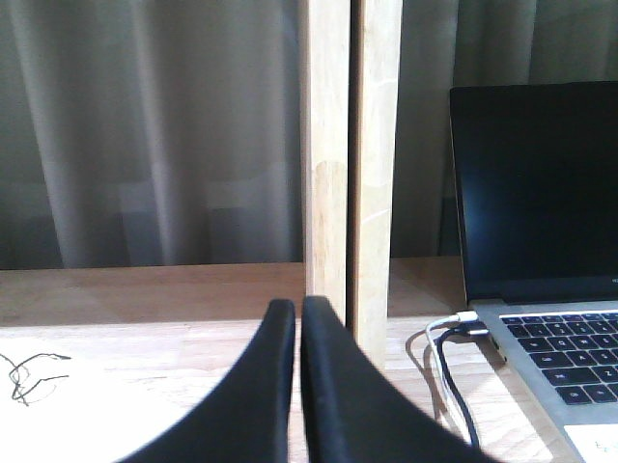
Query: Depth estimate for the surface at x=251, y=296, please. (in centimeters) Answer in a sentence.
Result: Along the camera's viewing axis, the surface at x=251, y=296 is 51.6 centimeters out.
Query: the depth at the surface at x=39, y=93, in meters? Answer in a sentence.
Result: The range from the camera to the surface at x=39, y=93 is 0.567 meters.
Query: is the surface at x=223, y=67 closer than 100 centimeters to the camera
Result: Yes
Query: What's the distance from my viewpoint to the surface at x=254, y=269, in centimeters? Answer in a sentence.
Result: From the viewpoint of this photo, the surface at x=254, y=269 is 58.4 centimeters away.
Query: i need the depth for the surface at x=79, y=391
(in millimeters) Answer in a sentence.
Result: From the viewpoint of this photo, the surface at x=79, y=391 is 379 millimeters away.
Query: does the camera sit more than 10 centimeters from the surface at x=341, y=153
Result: Yes
